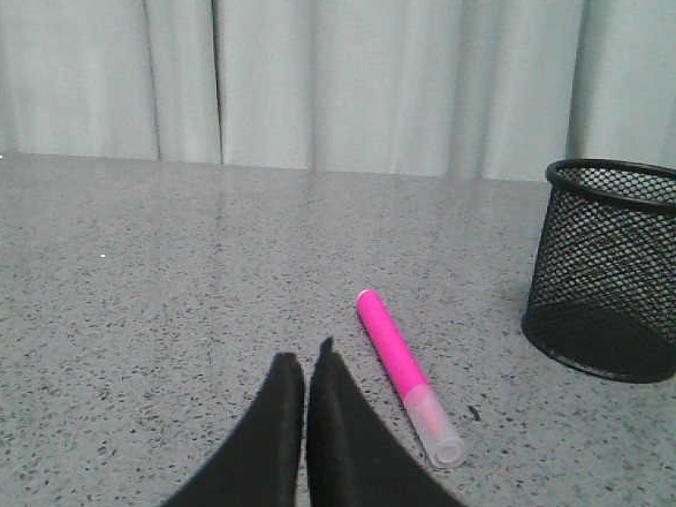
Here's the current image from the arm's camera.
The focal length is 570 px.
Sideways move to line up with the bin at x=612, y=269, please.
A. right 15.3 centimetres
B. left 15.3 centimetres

A.

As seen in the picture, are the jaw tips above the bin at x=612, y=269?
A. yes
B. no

B.

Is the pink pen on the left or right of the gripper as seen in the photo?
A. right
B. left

A.

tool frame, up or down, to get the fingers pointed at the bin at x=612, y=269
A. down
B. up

A.

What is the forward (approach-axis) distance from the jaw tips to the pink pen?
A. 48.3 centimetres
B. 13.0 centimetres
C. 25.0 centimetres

B.

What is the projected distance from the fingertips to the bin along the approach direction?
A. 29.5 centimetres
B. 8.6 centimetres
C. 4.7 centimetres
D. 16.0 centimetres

D.

